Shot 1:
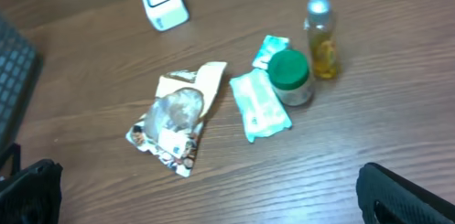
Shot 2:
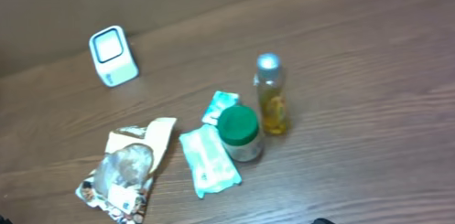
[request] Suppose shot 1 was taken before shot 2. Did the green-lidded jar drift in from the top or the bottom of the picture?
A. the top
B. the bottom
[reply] A. the top
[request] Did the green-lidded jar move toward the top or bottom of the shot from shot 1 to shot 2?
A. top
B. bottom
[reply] B. bottom
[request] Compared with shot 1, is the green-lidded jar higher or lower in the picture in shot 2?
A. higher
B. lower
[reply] B. lower
